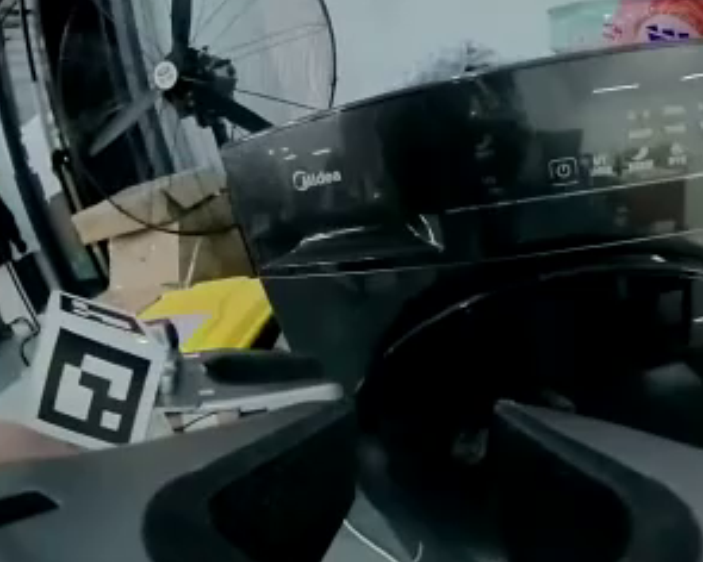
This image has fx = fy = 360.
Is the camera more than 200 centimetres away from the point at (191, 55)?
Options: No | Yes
No
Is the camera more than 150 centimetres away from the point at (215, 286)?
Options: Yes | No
No
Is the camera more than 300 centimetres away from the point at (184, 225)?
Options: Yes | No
No
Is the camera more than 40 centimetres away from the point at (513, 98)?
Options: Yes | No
No
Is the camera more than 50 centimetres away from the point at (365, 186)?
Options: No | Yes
No
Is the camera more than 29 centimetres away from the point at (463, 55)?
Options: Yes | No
Yes
